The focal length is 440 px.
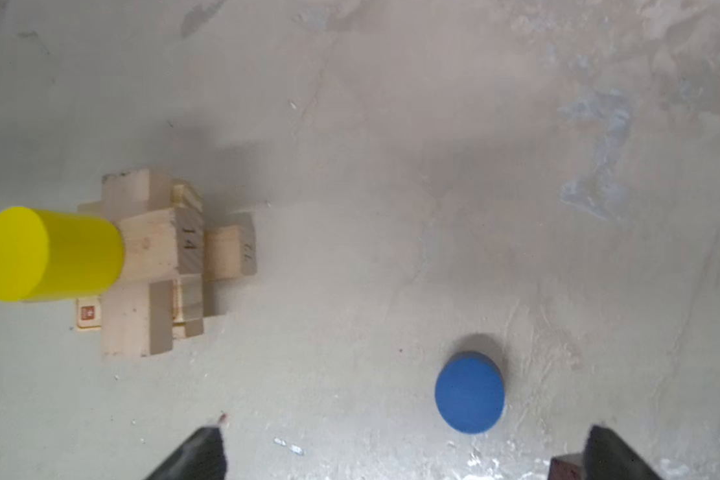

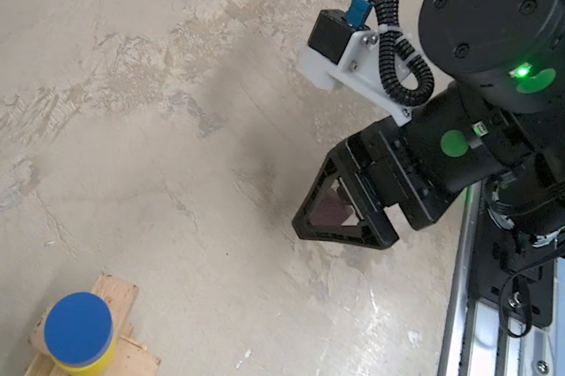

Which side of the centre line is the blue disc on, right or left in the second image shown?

left

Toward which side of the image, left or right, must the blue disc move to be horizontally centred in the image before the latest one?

left

